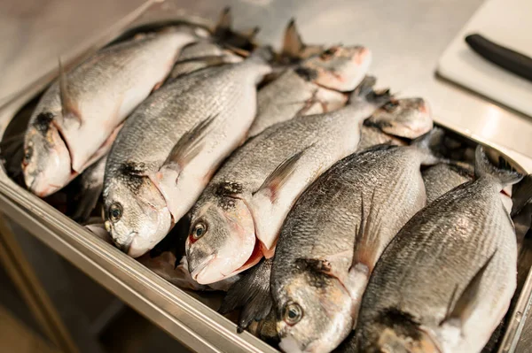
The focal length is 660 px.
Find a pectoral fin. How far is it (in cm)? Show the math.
Location: (466, 297)
Edge pixels: (442, 325), (496, 250)
Size in pixels = √((496 - 442)² + (325 - 250)²) = 92 px
True size ≈ 7.6 cm
Depth = focal length × true size / size in pixels = 660 × 7.6 / 92 = 54.5 cm
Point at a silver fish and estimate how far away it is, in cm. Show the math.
Location: (268, 186)
Edge pixels: (190, 269), (372, 78)
Size in pixels = √((372 - 190)² + (269 - 78)²) = 264 px
True size ≈ 26.7 cm
Depth = focal length × true size / size in pixels = 660 × 26.7 / 264 = 66.8 cm
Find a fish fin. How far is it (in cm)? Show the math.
Location: (366, 236)
Edge pixels: (369, 271), (373, 188)
Size in pixels = √((373 - 369)² + (271 - 188)²) = 83 px
True size ≈ 7.5 cm
Depth = focal length × true size / size in pixels = 660 × 7.5 / 83 = 59.6 cm
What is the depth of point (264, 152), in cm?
70.0
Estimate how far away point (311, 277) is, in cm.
58.5
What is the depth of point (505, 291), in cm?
56.8
